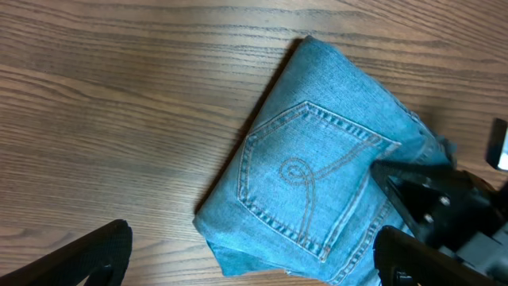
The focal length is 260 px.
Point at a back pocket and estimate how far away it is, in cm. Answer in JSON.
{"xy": [311, 152], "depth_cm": 23.5}
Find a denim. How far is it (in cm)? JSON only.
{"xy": [295, 211], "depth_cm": 24.9}
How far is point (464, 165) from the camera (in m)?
0.331
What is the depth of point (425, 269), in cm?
6.8
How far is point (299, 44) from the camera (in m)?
0.244
